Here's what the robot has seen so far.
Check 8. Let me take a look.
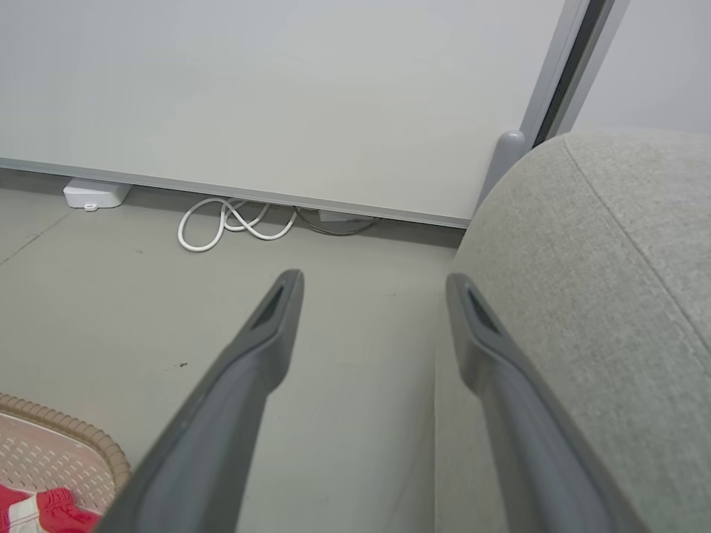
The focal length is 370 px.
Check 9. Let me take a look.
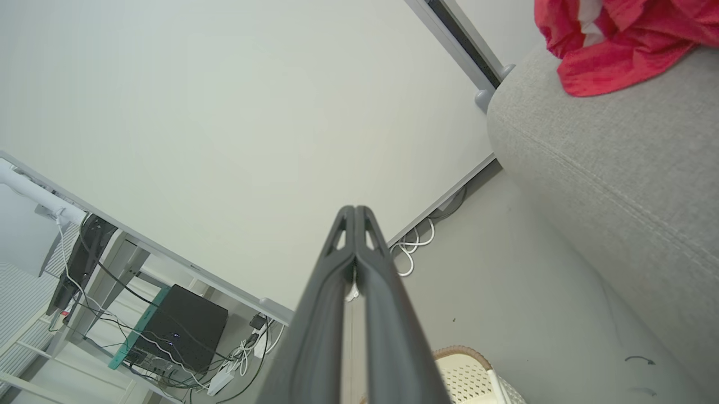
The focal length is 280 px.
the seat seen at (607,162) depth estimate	9 inches
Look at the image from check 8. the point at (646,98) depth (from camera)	18 inches
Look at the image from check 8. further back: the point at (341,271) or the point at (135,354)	the point at (341,271)
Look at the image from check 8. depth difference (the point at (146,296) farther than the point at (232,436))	19 inches
